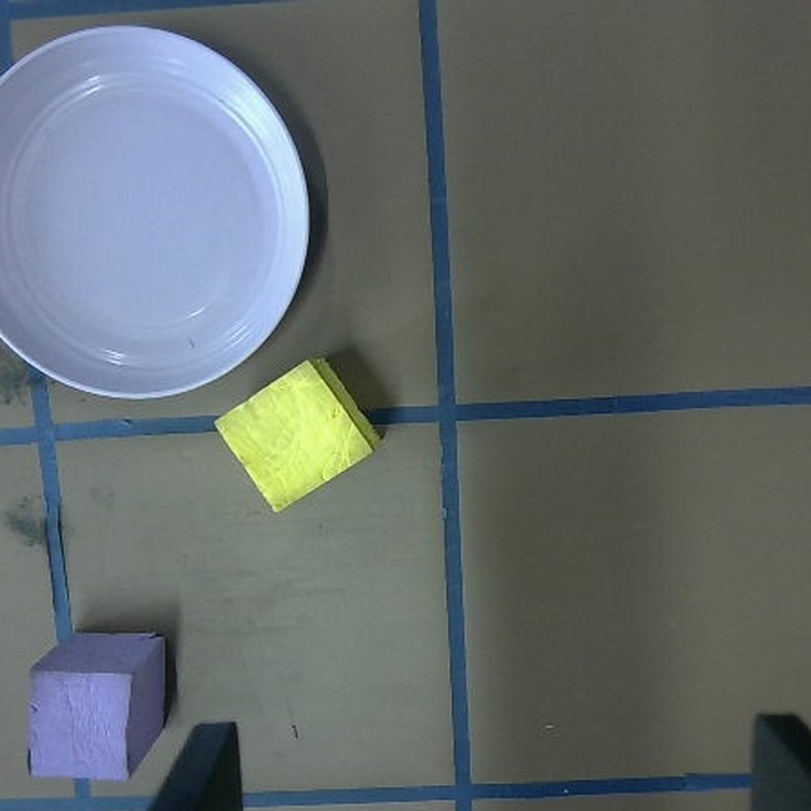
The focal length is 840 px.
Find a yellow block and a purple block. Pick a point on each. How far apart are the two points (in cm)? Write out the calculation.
Yellow block: pixel (296, 436), depth ≈ 43.9 cm
Purple block: pixel (100, 703), depth ≈ 45.9 cm
Difference across the image ≈ 18.3 cm
Depth difference = 45.9 − 43.9 = 2.0 cm
Distance = √(difference across the image² + depth difference²) = √(18.3² + 2.0²) = 18.4 cm
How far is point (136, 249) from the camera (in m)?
0.483
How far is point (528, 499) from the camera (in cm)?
49.9
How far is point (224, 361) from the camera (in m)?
0.475
